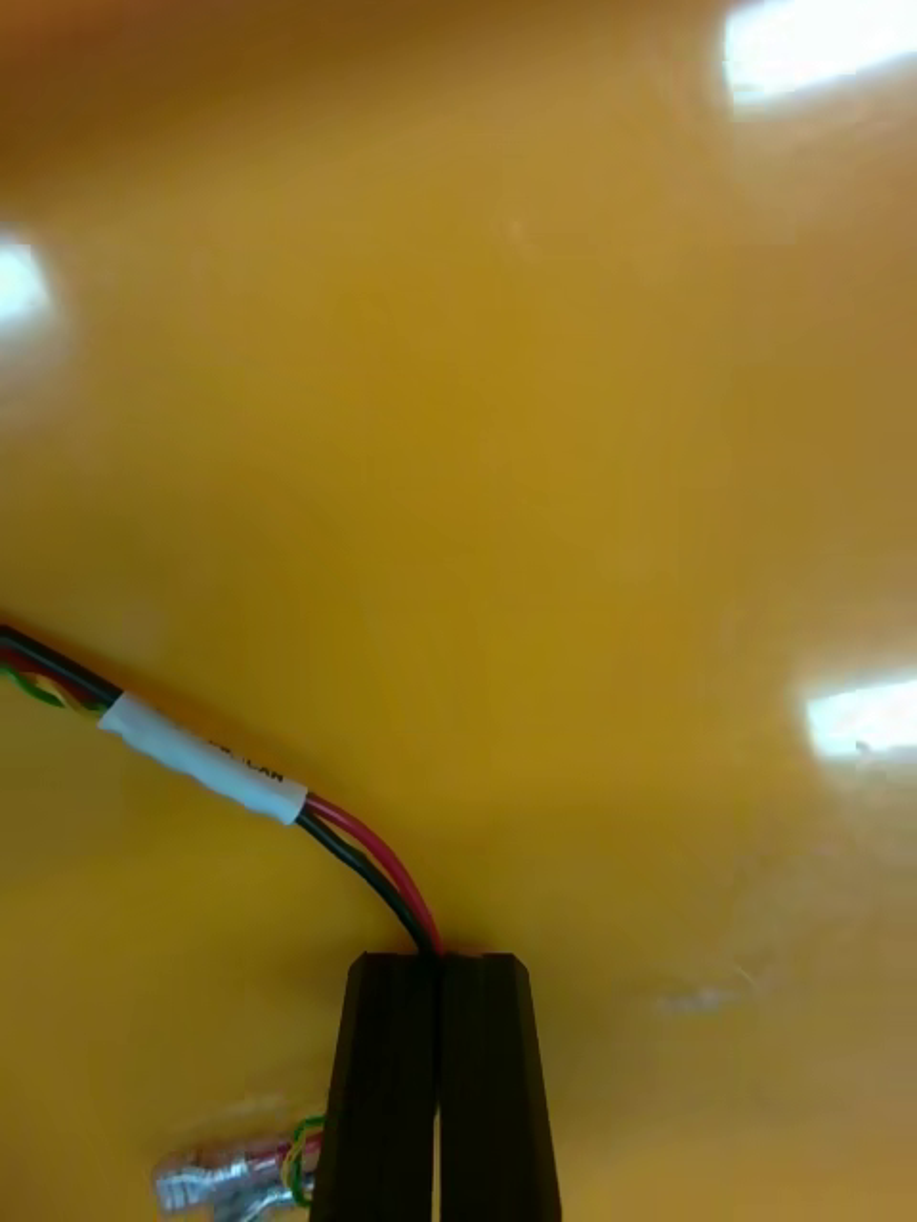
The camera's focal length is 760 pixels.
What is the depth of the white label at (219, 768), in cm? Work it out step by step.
Actual size ≈ 2.5 cm
Edge pixels: (109, 710), (298, 809)
Size in pixels = √((298 - 109)² + (809 - 710)²) = 213 px
Distance from the camera = focal length × actual size / size in pixels = 760 × 2.5 / 213 = 8.9 cm
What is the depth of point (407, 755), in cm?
9.2
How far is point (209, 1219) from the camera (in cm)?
12.3
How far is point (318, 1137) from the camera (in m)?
0.118
